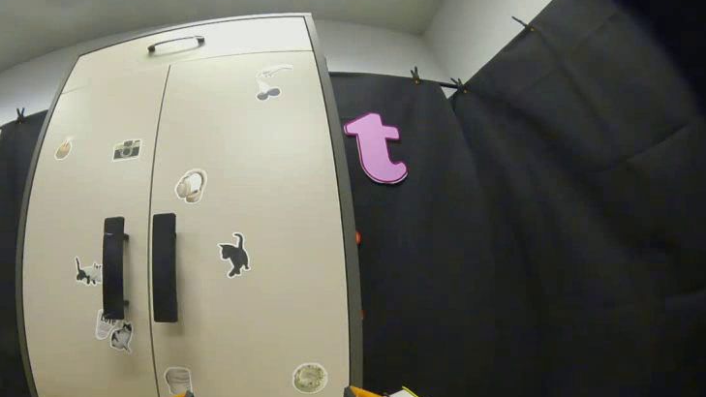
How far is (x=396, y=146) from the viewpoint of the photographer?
3.453 ft

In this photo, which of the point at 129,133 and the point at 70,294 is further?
the point at 129,133

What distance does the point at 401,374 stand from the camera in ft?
2.50

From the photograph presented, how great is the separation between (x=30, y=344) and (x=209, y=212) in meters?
0.40

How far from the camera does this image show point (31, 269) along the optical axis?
264 millimetres

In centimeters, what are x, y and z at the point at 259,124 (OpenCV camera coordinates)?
(-12.9, -12.6, 42.5)

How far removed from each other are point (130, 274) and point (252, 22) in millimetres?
617

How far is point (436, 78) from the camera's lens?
132.2 cm

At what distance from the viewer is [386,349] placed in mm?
785

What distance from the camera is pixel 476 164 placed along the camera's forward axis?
1098mm

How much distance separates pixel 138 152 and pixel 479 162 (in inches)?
41.83

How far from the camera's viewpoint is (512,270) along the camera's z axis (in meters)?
0.88

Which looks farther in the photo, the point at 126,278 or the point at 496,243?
the point at 496,243

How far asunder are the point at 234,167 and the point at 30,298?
0.41 metres

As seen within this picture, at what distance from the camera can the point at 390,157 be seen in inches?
40.47

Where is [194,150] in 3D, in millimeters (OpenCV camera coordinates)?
(-214, -83, 386)

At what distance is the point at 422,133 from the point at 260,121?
2.609ft

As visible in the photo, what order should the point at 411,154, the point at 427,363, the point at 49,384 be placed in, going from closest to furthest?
the point at 49,384
the point at 427,363
the point at 411,154

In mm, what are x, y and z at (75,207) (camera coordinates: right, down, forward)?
(-404, -4, 321)

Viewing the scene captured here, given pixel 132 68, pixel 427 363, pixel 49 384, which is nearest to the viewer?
pixel 49 384

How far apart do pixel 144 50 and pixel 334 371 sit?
75.3 centimetres

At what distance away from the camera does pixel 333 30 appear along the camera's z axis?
1964 mm

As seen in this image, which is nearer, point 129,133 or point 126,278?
point 126,278
